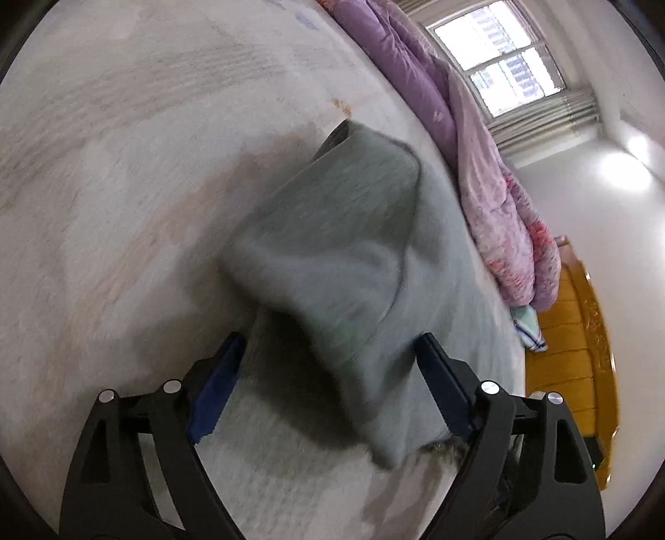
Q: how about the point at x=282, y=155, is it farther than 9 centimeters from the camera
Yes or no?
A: Yes.
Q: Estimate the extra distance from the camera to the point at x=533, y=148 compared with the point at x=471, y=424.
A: 211 centimeters.
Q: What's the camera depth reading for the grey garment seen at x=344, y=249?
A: 11 centimeters.
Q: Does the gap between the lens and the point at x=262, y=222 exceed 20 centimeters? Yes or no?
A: No.
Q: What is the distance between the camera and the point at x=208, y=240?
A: 11 centimeters.
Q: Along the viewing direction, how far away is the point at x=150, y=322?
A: 8 centimeters.
